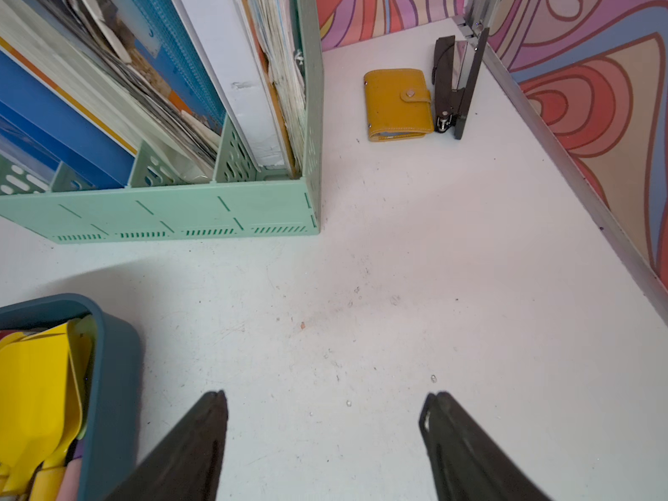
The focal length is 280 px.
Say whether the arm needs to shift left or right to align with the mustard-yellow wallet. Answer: right
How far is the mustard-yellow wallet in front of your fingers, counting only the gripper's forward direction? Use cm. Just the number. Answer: 36.4
